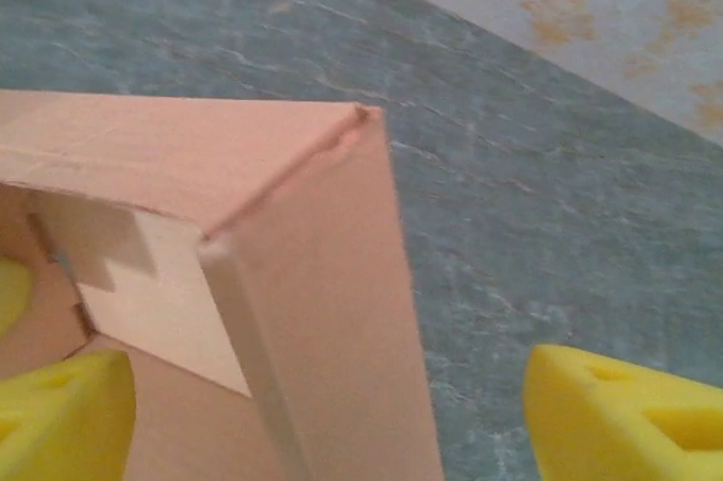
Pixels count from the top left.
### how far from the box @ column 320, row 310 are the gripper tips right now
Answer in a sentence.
The box @ column 320, row 310 lies roughly 14 mm from the fingertips.

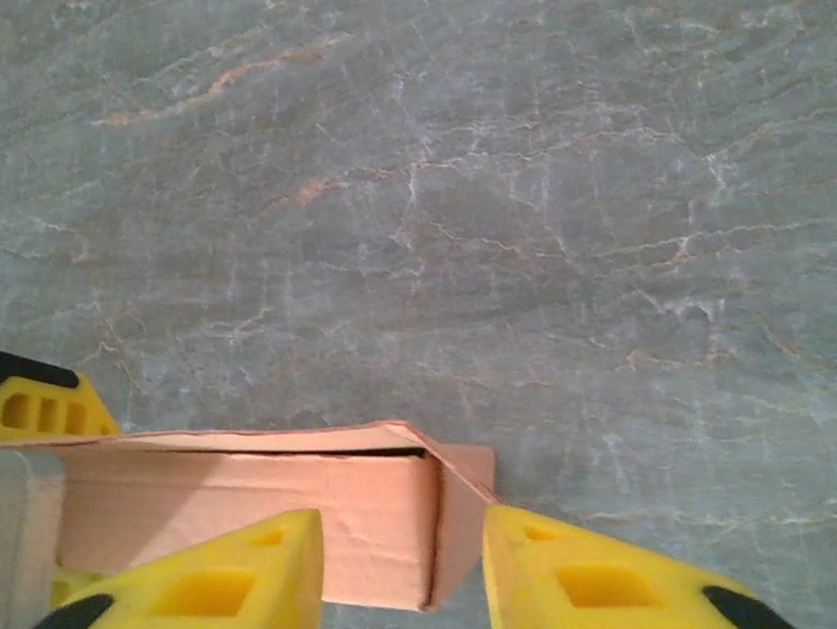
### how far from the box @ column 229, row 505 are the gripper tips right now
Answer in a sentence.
The box @ column 229, row 505 lies roughly 80 mm from the fingertips.

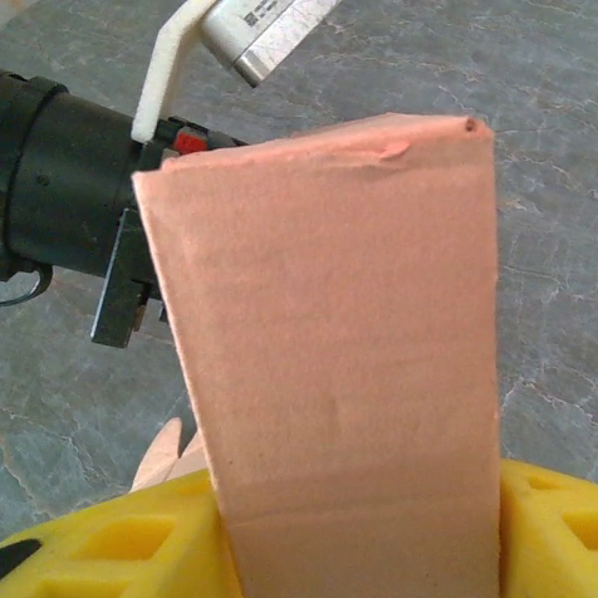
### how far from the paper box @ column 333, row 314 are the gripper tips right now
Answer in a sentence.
The paper box @ column 333, row 314 lies roughly 45 mm from the fingertips.

